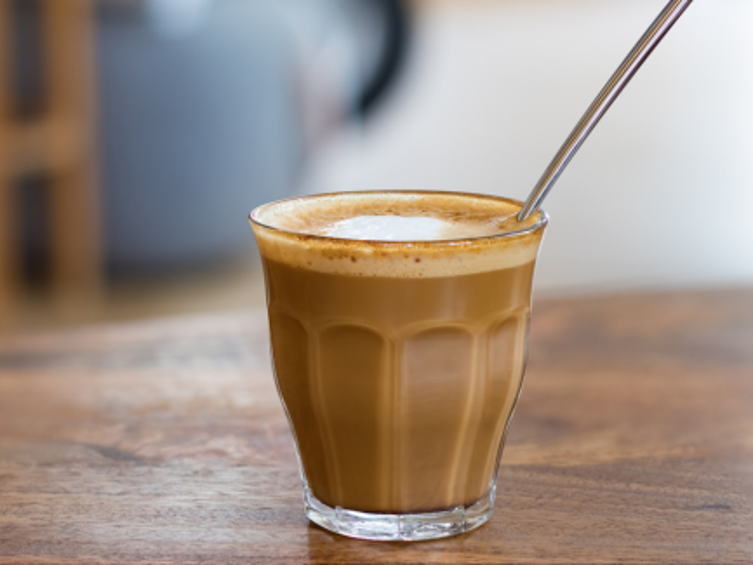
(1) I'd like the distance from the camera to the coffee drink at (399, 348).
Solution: approx. 0.43 m
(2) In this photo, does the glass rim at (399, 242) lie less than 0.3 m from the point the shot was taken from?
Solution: no
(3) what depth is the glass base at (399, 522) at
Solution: approx. 0.44 m
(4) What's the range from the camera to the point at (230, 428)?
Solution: approx. 0.53 m
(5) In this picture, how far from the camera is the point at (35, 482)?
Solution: approx. 0.48 m
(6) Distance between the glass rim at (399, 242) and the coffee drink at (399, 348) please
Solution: approx. 0.03 m
